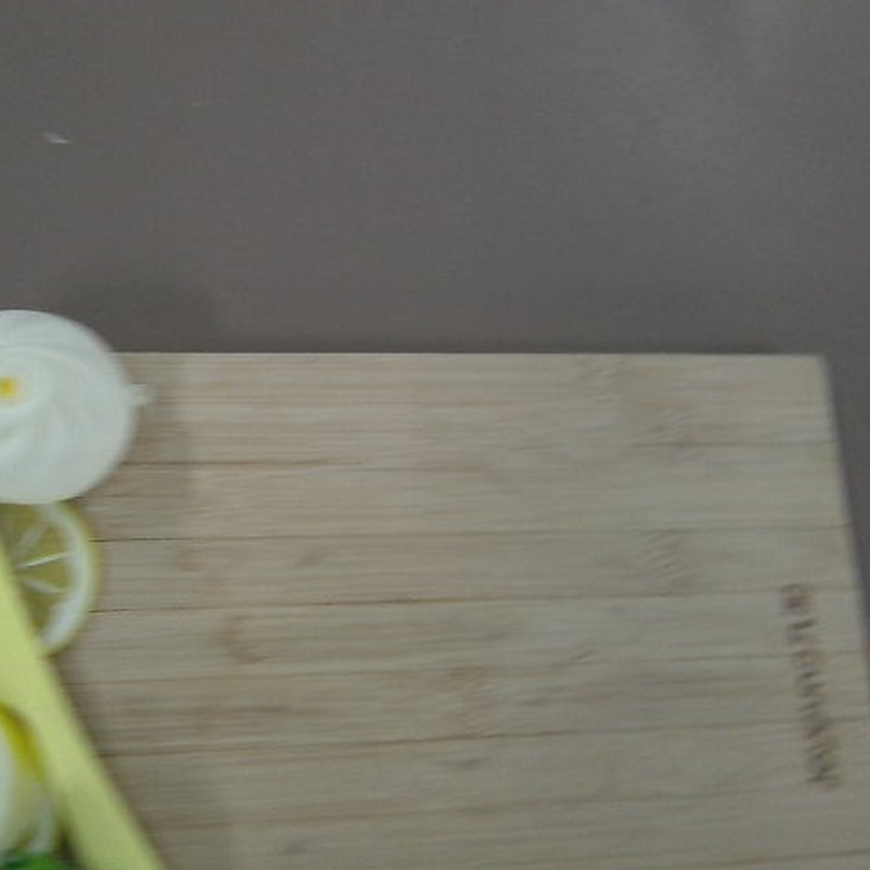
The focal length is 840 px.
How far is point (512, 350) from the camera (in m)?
0.310
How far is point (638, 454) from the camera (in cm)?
29.5
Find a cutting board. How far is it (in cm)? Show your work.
Pixel: (441, 611)
Edges: (96, 611), (860, 611)
Size in the image = 860 − 96 = 764 px
True size ≈ 26.0 cm
Distance = focal length × true size ÷ size in the image = 840 × 26.0 ÷ 764 = 28.6 cm
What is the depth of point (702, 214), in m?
0.326
